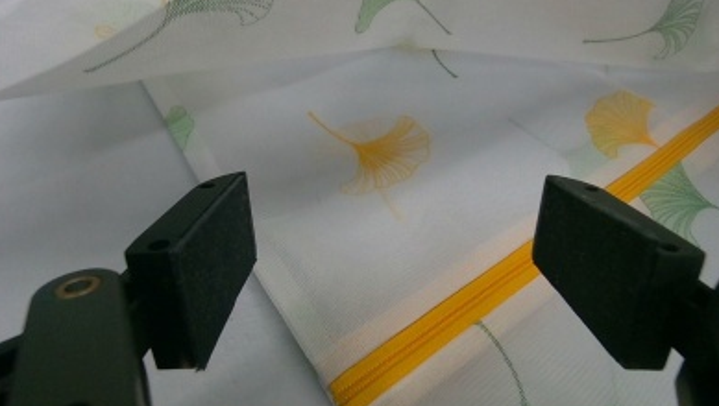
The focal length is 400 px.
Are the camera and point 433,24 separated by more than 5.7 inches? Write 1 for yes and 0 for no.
1
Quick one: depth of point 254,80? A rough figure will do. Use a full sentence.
Point 254,80 has a depth from the camera of 0.21 metres.
